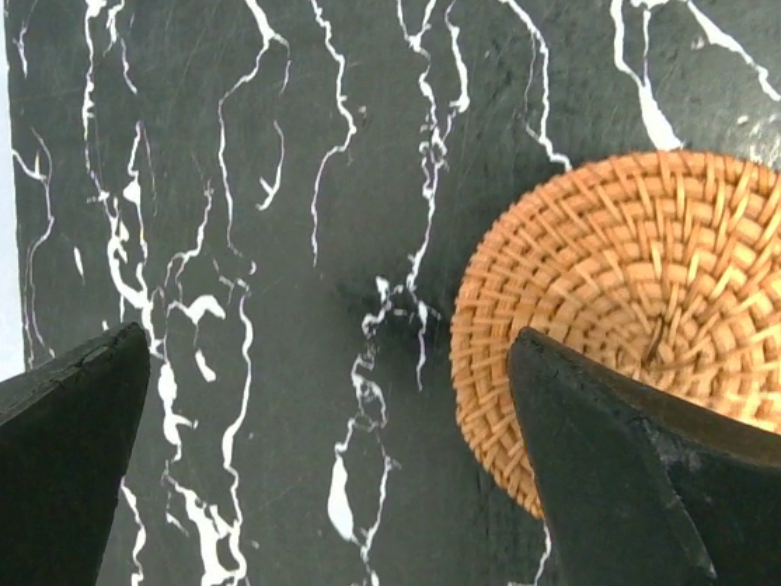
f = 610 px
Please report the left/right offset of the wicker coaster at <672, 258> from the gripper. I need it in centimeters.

7.7 centimeters right

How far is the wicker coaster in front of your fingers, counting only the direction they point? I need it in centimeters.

0.5 centimeters

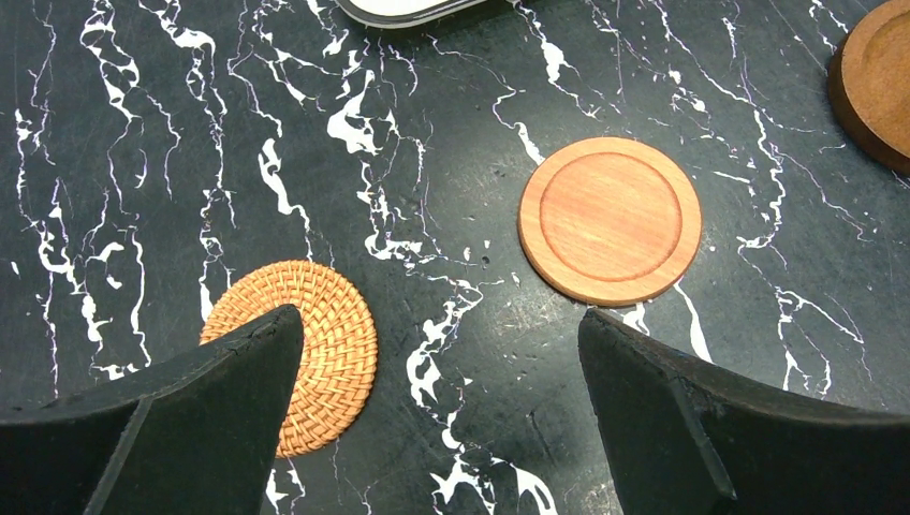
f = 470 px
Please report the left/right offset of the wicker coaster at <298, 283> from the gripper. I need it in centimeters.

7.6 centimeters left

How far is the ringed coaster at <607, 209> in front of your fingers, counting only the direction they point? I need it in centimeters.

8.8 centimeters

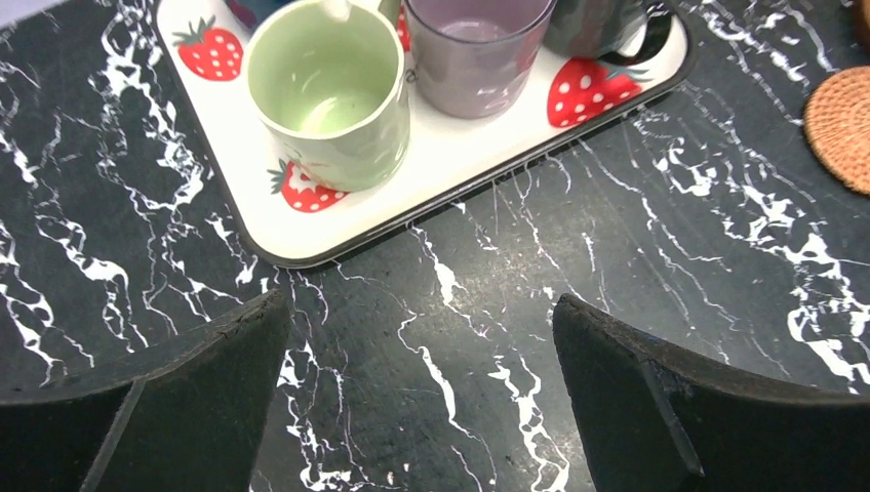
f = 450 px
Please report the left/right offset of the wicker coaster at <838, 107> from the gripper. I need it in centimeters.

29.6 centimeters right

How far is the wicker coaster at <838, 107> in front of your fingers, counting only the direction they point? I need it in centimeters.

19.7 centimeters

